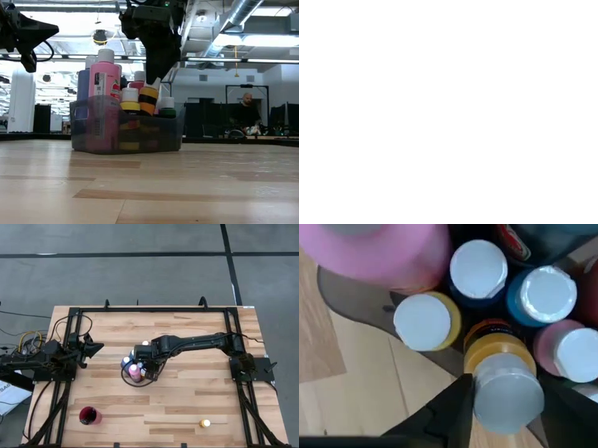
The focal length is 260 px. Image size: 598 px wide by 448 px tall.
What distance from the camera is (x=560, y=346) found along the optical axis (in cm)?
11.8

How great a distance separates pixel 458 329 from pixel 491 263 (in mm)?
38

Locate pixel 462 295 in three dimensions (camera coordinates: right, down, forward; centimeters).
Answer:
(0.7, -2.0, 13.0)

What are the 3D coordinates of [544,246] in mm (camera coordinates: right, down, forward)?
(42, -39, 108)

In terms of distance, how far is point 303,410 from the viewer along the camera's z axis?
0.806 feet

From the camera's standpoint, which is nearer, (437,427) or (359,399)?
(437,427)

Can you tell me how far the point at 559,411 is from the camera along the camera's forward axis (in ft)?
0.255

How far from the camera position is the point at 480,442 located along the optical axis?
0.232 metres

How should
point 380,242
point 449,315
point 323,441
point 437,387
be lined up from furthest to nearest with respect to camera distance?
1. point 437,387
2. point 449,315
3. point 380,242
4. point 323,441

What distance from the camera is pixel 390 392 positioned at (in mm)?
237

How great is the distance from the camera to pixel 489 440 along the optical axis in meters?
0.231

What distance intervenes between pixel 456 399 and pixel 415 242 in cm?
5.2

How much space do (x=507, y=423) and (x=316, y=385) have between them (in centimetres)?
20.2

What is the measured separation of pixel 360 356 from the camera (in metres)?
0.236

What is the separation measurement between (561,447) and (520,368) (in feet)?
0.101

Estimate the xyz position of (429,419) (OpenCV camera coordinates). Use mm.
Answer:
(-5, 22, 68)

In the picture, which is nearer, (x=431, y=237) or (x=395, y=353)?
(x=431, y=237)

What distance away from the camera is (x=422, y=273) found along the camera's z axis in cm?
10.8

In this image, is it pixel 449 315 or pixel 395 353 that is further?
pixel 395 353

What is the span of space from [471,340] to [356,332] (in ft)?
0.429

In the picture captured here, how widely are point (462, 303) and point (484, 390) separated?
0.222 feet

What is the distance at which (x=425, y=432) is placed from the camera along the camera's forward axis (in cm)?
6.1

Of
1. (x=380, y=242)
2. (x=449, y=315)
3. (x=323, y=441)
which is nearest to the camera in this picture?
(x=323, y=441)
